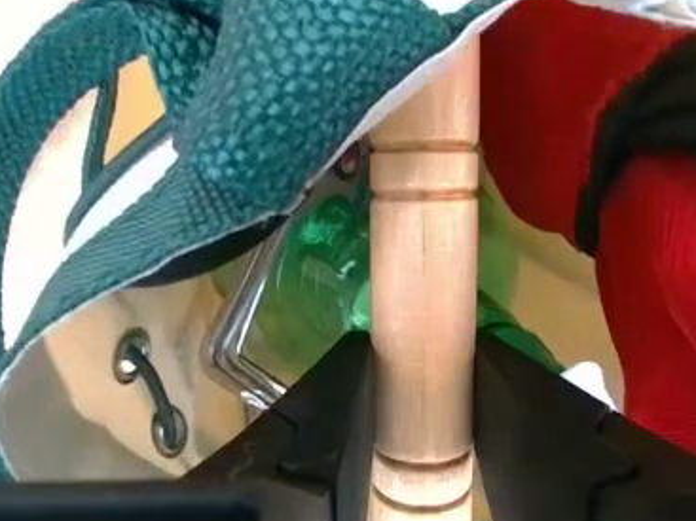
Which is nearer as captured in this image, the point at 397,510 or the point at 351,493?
the point at 351,493

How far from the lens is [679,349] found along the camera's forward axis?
0.328ft

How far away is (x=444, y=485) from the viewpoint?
0.328 ft

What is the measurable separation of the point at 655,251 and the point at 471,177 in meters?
0.04

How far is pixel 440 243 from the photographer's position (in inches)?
3.73

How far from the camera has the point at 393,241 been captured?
0.10 m

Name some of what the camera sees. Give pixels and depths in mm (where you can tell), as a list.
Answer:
- translucent green spray bottle (323, 264)
- hand fork (423, 273): 95 mm

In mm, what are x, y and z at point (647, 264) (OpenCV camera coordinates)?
(52, 1, 104)

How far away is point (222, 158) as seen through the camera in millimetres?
74

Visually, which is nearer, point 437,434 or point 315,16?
point 315,16

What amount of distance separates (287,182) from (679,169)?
7.5 cm

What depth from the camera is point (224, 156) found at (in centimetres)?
7.4

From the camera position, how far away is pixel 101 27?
98mm

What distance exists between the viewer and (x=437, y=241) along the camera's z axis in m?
0.10

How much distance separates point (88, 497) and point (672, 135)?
4.42 inches

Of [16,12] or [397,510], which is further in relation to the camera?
[16,12]

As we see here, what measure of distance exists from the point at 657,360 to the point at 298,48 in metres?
0.08

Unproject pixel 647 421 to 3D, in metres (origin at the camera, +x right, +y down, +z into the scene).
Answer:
(0.051, 0.028, 0.103)
